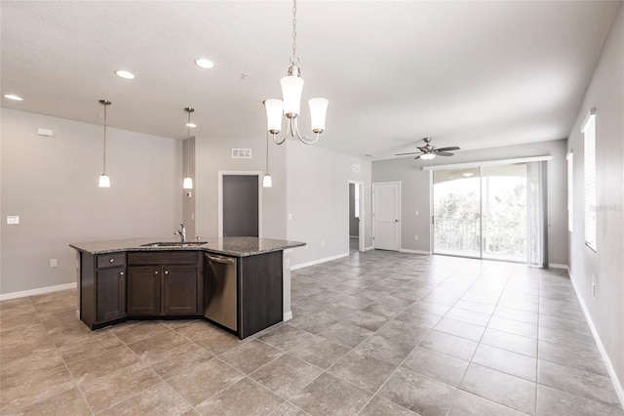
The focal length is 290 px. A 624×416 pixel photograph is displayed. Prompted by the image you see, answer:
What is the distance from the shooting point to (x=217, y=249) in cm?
324

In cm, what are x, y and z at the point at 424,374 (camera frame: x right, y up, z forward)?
(92, -136, 238)

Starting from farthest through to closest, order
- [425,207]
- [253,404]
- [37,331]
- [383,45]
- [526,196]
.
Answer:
[425,207] → [526,196] → [37,331] → [383,45] → [253,404]

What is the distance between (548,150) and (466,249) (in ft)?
9.49

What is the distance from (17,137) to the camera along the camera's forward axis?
436 cm

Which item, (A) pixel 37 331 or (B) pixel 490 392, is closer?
(B) pixel 490 392

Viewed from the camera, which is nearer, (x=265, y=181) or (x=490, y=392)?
(x=490, y=392)

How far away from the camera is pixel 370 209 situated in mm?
8992

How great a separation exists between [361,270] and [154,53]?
513 cm

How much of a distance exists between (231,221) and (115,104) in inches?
168

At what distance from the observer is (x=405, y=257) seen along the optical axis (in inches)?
303

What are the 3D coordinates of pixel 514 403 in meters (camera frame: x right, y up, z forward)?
(1.41, -1.36, 2.03)

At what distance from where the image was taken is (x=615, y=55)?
2.23 m

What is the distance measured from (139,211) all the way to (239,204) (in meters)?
2.71

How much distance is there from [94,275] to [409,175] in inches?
295

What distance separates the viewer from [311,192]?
663 cm

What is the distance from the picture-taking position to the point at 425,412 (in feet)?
6.37

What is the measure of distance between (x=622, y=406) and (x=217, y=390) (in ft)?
9.27

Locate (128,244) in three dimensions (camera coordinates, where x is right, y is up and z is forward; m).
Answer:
(-2.27, -0.45, 3.59)

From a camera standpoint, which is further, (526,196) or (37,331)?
(526,196)

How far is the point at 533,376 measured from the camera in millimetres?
2359

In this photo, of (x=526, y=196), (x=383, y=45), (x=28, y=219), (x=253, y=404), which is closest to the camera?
(x=253, y=404)

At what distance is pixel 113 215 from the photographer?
17.5 ft
